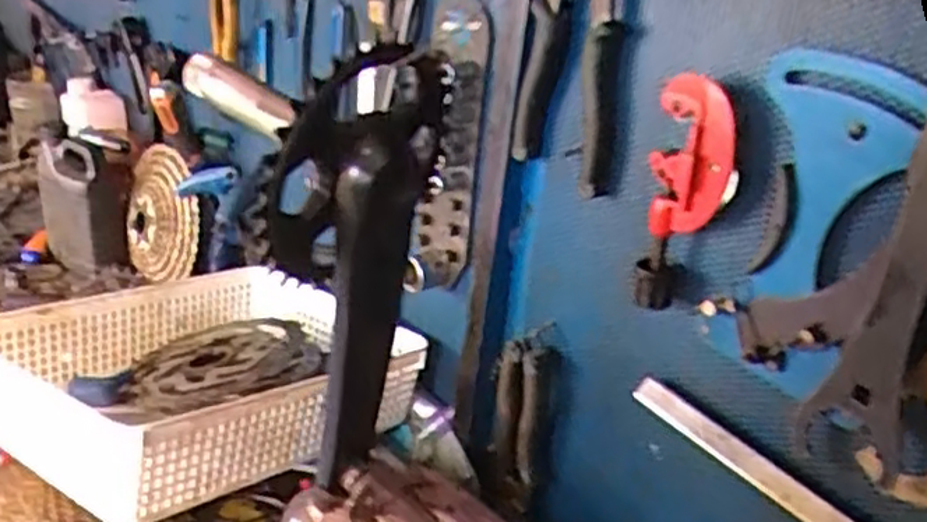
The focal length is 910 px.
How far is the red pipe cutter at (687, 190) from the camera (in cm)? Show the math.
Edges: (693, 72), (663, 309)
True span across the line of sight ~ 14.9 cm
Apparent span = sqrt((693 - 663)**2 + (309 - 72)**2) = 239 px
Distance from the camera = focal length * true span / apparent span = 910 * 14.9 / 239 = 56.7 cm
